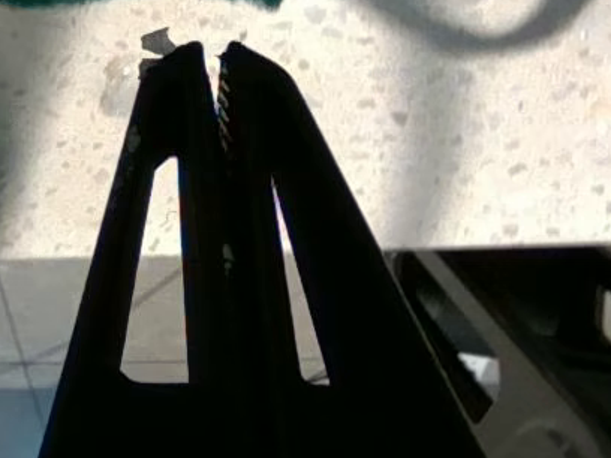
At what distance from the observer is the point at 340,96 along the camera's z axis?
0.211m

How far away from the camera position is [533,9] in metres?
0.198

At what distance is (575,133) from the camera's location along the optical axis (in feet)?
0.732

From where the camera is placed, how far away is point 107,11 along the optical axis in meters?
0.190

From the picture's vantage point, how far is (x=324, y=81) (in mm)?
207

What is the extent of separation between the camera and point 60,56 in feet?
0.648

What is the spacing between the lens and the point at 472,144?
0.224 m

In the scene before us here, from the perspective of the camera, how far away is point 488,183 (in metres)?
0.233

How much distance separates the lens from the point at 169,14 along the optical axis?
19.2 centimetres
